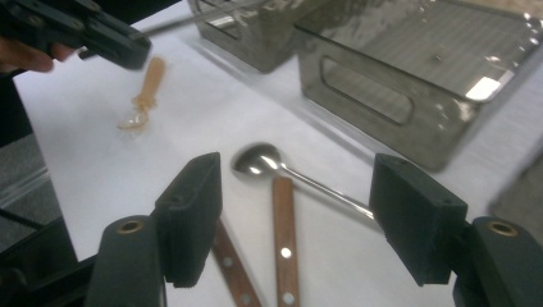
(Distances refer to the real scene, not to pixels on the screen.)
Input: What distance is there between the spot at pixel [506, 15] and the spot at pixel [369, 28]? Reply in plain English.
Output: The spot at pixel [369, 28] lies at a distance from the spot at pixel [506, 15] of about 162 mm.
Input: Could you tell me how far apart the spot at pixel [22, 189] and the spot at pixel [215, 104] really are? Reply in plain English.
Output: The actual distance between the spot at pixel [22, 189] and the spot at pixel [215, 104] is close to 1285 mm.
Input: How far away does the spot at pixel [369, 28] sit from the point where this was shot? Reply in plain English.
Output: In this image, the depth of the spot at pixel [369, 28] is roughly 311 mm.
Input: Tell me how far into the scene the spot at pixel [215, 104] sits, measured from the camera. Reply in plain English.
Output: The picture puts the spot at pixel [215, 104] at a depth of 301 mm.
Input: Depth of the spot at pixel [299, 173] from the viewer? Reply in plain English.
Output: From the viewpoint of this photo, the spot at pixel [299, 173] is 232 mm away.
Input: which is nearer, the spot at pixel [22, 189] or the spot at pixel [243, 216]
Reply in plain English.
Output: Comparing how far the spot at pixel [22, 189] and the spot at pixel [243, 216] are from the camera, the nearer is the spot at pixel [243, 216].
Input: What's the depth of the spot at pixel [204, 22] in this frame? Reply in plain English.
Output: From where the picture was taken, the spot at pixel [204, 22] is about 353 mm away.
